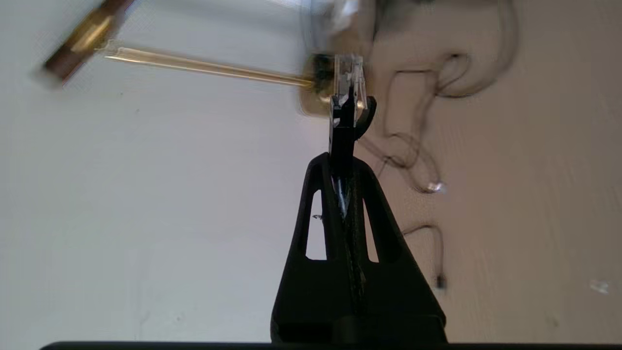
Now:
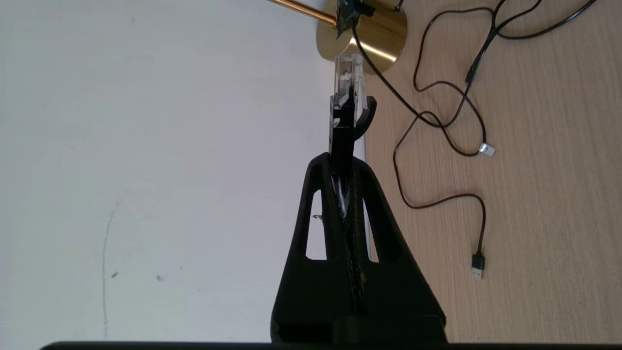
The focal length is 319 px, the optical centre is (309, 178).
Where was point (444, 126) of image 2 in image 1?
[408, 167]
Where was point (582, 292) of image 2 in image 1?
[515, 306]
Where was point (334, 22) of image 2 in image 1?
[312, 82]
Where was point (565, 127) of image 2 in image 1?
[493, 172]
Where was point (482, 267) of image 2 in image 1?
[445, 287]
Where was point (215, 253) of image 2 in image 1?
[223, 291]
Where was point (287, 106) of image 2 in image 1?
[276, 159]
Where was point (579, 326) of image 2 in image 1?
[515, 334]
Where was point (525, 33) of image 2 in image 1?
[463, 93]
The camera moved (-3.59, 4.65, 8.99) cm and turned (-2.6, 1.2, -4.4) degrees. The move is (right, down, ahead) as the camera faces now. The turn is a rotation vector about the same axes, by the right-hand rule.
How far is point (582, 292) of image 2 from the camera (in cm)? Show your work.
Match in image 1: (515, 306)
Lens distortion: small
Corrected for the turn = (515, 306) rotated by (2.6, -1.2, 4.4) degrees = (493, 303)
Shift in x = 493 - 582 = -89 px
Pixels from centre = 493 - 309 = 184 px
Depth = (focal length × move right - pixels from centre × move ahead) / shift = (319 × (-3.59) - 184 × 8.99) / (-89) = (-1145.21 - 1654.16) / (-89) = -2799.37 / (-89) = 31.5 cm
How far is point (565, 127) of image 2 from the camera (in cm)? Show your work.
Match in image 1: (493, 172)
Lens distortion: small
Corrected for the turn = (493, 172) rotated by (2.6, -1.2, 4.4) degrees = (485, 171)
Shift in x = 485 - 565 = -80 px
Pixels from centre = 485 - 309 = 176 px
Depth = (focal length × move right - pixels from centre × move ahead) / shift = (319 × (-3.59) - 176 × 8.99) / (-80) = (-1145.21 - 1582.24) / (-80) = -2727.45 / (-80) = 34.1 cm
